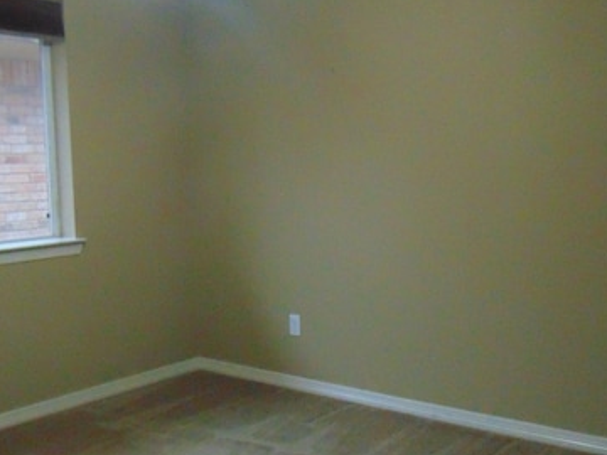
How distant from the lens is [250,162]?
4290mm

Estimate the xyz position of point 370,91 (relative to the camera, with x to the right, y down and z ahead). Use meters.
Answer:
(0.33, -0.67, 3.81)

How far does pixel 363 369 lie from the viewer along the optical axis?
398cm

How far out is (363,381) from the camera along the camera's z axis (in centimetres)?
398

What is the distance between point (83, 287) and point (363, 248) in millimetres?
1485

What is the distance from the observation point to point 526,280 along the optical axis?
342cm

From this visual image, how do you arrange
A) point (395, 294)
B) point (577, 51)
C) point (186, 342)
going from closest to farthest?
point (577, 51), point (395, 294), point (186, 342)

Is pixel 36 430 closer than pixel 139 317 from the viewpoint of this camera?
Yes

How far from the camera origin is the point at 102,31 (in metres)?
4.04

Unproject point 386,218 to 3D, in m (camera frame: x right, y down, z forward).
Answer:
(0.42, -0.04, 3.82)

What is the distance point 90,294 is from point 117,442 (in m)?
0.90

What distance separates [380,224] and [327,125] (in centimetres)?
59

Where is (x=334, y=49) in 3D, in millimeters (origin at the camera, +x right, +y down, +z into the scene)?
(158, -901, 3915)

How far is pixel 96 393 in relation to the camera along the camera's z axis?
13.4 ft

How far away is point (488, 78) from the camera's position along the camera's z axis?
3452mm

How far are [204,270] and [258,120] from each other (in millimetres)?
967

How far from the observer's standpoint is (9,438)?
351cm

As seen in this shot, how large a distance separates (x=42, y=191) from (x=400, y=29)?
198 cm

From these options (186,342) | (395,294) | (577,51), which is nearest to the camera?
(577,51)

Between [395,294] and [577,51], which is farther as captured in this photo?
[395,294]

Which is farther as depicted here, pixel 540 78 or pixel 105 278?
pixel 105 278

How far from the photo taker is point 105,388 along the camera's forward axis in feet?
13.5

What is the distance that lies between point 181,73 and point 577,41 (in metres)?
2.24
